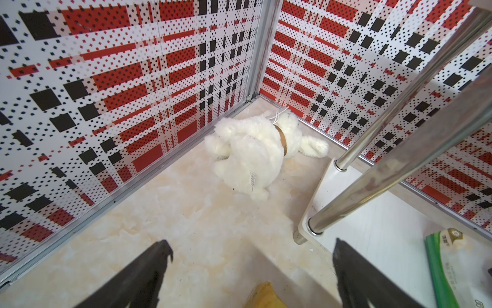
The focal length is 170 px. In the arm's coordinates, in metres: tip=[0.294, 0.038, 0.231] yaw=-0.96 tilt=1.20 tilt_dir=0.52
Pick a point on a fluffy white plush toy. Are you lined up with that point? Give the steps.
Fluffy white plush toy: at (250, 145)
Spot straight below the gripper: (215, 290)
Offset right in the picture ≈ 0.028 m
Offset up in the picture ≈ 0.177 m
Picture right, in the arm's axes = (cos(yaw), sin(yaw)) = (cos(-0.96), sin(-0.96)) = (0.574, -0.819)
Picture up, in the arm's axes = (-sin(yaw), cos(yaw)) = (0.819, 0.574)
Move = offset right * picture right + offset up * picture up = 0.028 * (0.574, -0.819) + 0.177 * (0.819, 0.574) = (0.161, 0.079) m
New position = tip + move = (0.294, 0.038) + (0.161, 0.079) = (0.455, 0.117) m
Distance to move = sqrt(0.161^2 + 0.079^2) = 0.179 m
Lined up (within 0.02 m)? 0.179 >= 0.02, so no
